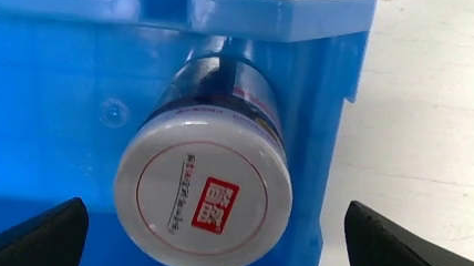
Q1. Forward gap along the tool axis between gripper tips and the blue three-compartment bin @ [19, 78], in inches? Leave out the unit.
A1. 3.9

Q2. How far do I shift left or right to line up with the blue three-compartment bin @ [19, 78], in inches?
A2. left: 4.3

